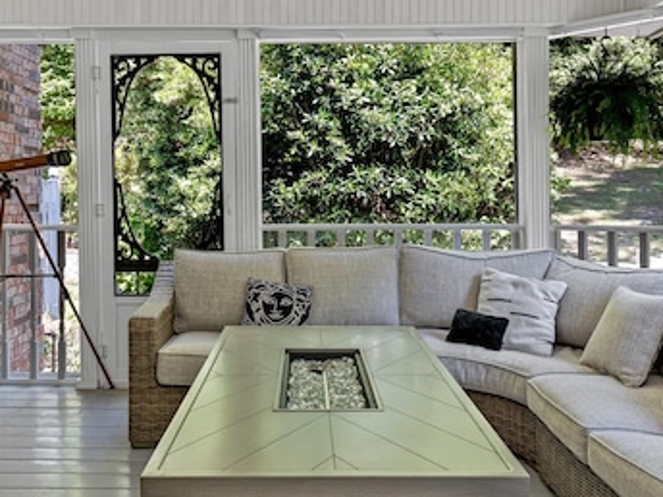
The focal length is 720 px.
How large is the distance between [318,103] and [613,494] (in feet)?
17.4

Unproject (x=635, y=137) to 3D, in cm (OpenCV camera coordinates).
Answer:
(181, -66, 430)

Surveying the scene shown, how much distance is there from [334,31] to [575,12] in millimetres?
1542

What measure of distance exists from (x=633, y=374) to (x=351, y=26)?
2.69 m

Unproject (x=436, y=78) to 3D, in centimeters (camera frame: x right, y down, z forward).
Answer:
(104, -170, 708)

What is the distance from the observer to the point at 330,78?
7060mm

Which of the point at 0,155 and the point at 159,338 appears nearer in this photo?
the point at 159,338

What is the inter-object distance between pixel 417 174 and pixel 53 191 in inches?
137

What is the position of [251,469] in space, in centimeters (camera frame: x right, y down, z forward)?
(-18, 50, 165)

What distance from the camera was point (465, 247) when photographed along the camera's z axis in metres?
7.24

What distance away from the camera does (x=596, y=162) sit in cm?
732

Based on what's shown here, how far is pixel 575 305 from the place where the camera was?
3.75 m

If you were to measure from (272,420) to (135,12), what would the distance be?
332 centimetres

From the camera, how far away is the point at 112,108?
4532mm

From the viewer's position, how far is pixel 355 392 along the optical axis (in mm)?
2364

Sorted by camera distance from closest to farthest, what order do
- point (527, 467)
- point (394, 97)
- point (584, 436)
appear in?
point (584, 436)
point (527, 467)
point (394, 97)

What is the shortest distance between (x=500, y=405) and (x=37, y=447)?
2.26m

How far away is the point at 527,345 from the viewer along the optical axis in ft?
11.9

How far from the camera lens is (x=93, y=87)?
4509mm

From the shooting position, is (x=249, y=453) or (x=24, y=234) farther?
(x=24, y=234)

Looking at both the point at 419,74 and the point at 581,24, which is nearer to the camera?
the point at 581,24

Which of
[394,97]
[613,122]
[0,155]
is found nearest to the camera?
[613,122]

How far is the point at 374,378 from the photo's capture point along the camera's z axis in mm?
2496
